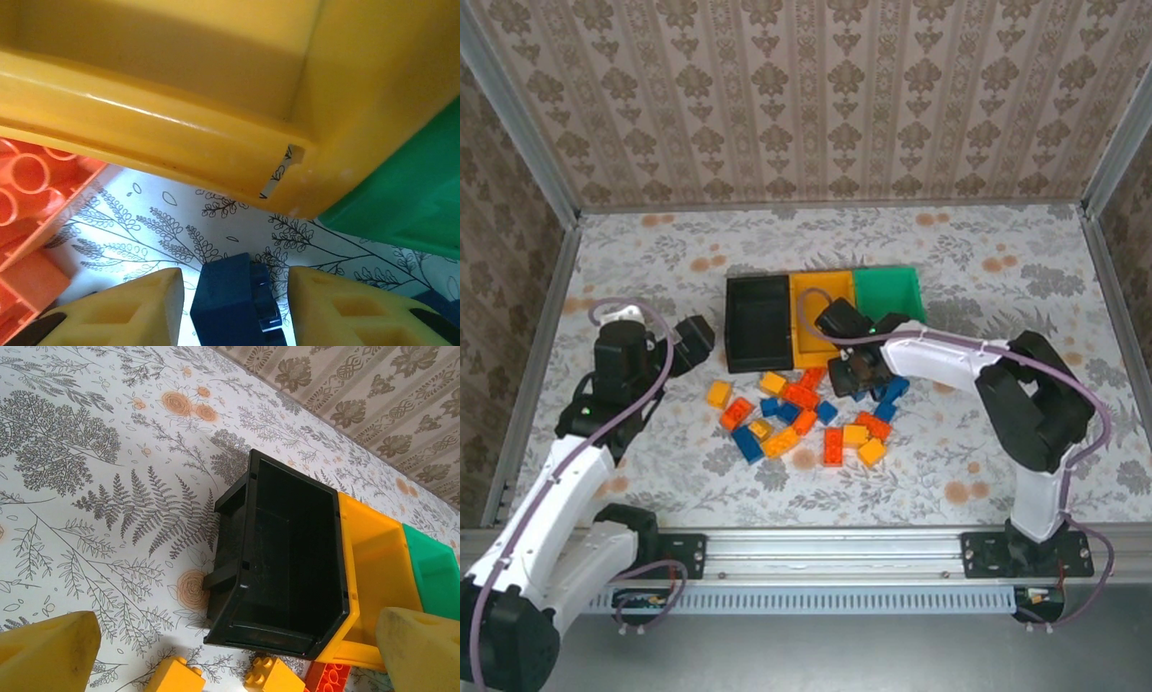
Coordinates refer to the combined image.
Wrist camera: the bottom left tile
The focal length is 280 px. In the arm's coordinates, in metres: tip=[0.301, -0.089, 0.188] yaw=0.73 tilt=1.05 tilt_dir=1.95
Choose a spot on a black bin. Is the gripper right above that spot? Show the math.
Black bin: pixel (287, 555)
Going straight down, the gripper lands at: (127, 651)
Offset right in the picture ≈ 0.174 m
Offset up in the picture ≈ 0.114 m
Picture right, in the arm's axes = (cos(yaw), sin(yaw)) = (cos(0.73), sin(0.73)) = (0.745, 0.667)
Picture up, in the arm's axes = (-sin(yaw), cos(yaw)) = (-0.667, 0.745)
Move = offset right × picture right + offset up × picture up = 0.174 × (0.745, 0.667) + 0.114 × (-0.667, 0.745) = (0.054, 0.201) m
New position = tip + move = (0.301, -0.089) + (0.054, 0.201) = (0.355, 0.112) m
Distance to move = √(0.054² + 0.201²) = 0.208 m
Lined up (within 0.02 m)? 0.208 ≥ 0.02, so no
